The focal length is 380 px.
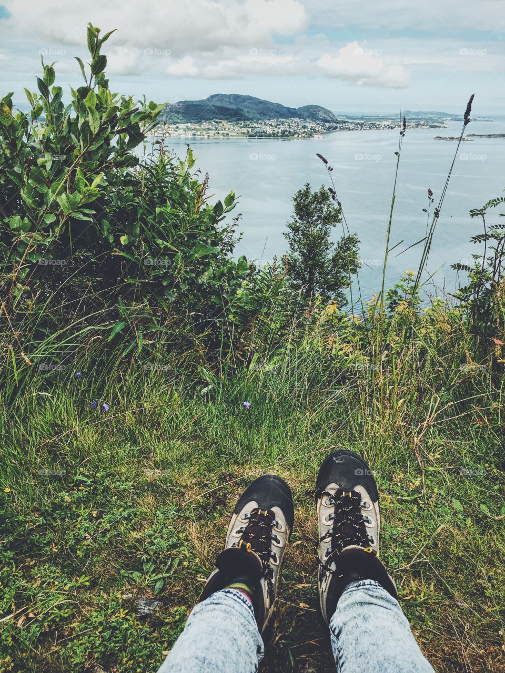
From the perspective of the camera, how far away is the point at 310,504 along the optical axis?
1.83 m

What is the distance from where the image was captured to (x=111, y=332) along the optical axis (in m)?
2.24

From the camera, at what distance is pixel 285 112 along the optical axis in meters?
30.5

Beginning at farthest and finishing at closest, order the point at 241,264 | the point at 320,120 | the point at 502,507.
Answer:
the point at 320,120 > the point at 241,264 > the point at 502,507

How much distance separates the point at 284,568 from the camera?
5.19 ft

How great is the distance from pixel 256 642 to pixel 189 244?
1969 millimetres

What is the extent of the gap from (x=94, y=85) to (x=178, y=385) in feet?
5.72

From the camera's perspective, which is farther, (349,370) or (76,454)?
(349,370)

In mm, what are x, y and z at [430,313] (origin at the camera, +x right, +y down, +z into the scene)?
(1265, -163, 2738)

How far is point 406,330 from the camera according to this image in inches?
92.7

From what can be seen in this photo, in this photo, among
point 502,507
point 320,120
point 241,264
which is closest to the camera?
point 502,507

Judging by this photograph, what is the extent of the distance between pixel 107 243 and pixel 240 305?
91 cm

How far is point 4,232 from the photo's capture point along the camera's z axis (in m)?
2.07

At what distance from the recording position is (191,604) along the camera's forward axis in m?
1.39

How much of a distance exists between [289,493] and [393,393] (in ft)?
2.70

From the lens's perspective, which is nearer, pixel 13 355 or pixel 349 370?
pixel 13 355

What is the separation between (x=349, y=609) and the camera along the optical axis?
3.87 ft

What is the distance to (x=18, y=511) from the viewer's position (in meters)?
1.64

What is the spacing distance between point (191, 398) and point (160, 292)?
26.7 inches

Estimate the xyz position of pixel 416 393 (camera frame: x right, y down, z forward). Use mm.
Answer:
(949, 326, 2219)

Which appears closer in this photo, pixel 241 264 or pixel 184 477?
pixel 184 477

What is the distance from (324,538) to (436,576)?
0.46 metres

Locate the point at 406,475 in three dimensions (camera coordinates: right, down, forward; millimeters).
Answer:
(784, 706, 1951)
